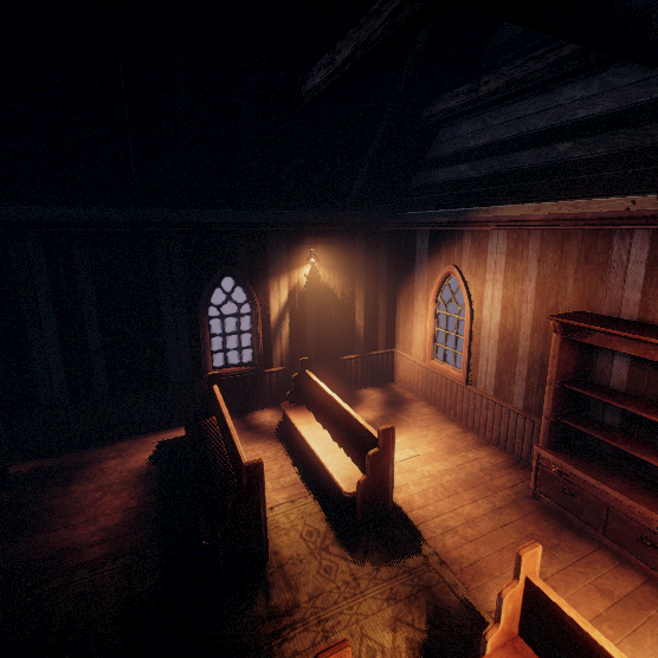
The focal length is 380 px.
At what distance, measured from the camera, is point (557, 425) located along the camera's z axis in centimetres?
525

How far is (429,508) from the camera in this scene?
529 centimetres

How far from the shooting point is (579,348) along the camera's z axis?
199 inches

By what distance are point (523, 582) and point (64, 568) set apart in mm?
4857

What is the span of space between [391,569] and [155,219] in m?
6.29

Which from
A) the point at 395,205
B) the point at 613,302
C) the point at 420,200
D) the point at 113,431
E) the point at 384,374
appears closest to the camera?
the point at 613,302

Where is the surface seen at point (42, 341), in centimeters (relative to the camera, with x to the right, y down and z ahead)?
(-471, 19, 642)

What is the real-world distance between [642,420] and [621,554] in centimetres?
156

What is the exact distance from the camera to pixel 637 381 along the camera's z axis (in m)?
4.51

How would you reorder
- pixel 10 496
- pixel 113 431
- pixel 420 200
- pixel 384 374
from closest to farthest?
pixel 10 496
pixel 113 431
pixel 420 200
pixel 384 374

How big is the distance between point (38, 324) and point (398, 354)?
23.2ft

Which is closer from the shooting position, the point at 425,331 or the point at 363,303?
the point at 425,331

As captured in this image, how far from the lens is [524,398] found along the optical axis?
6.05 metres

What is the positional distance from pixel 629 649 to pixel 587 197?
4.88 metres

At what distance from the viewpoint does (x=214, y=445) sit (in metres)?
5.99

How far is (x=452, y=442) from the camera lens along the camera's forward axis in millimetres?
6875

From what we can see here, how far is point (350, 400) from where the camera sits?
8.60 meters

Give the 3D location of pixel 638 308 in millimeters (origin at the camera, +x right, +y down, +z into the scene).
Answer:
(3709, -256, 4387)

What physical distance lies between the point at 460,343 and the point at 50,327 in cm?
1181

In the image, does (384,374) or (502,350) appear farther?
(384,374)

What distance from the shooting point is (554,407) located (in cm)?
512

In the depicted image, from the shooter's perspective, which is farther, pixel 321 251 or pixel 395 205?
pixel 395 205

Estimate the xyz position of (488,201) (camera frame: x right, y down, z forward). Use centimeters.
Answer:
(272, -217, 626)
